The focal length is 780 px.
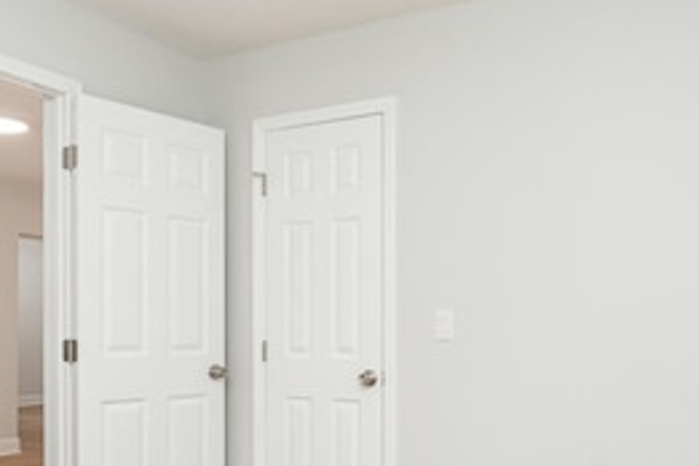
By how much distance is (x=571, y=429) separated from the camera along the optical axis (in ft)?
9.66

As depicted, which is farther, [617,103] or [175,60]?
[175,60]

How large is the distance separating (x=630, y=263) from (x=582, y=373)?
17.8 inches

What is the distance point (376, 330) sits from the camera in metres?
3.46

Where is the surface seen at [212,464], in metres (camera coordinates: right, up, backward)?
(-0.66, -1.13, -3.68)

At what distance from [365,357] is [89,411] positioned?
3.94 feet

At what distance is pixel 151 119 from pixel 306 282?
1001 mm

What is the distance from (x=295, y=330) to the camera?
3.69m

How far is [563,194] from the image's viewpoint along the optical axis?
310cm

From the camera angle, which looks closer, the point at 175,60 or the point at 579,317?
the point at 579,317

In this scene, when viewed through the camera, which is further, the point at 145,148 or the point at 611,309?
the point at 145,148

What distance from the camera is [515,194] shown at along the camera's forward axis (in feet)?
10.5

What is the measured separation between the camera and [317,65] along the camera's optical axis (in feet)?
12.5

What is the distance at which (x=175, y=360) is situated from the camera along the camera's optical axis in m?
3.58

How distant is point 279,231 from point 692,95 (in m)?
1.87

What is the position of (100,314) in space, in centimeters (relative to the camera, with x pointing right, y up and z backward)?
(-105, -36, -329)

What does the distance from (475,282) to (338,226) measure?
725 mm

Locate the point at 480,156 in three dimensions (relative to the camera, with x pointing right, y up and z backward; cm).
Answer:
(55, 30, -331)

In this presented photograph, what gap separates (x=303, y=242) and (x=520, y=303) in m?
1.10

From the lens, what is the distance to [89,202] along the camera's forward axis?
3.32m

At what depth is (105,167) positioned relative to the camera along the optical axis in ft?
11.2
